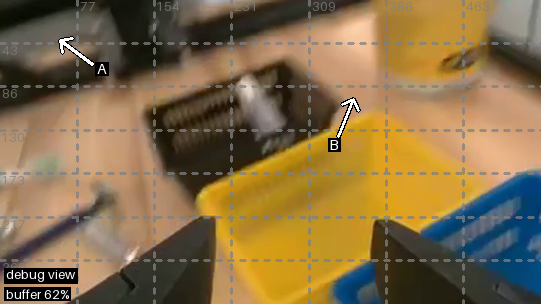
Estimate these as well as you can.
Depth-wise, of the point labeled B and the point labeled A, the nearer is the point labeled B.
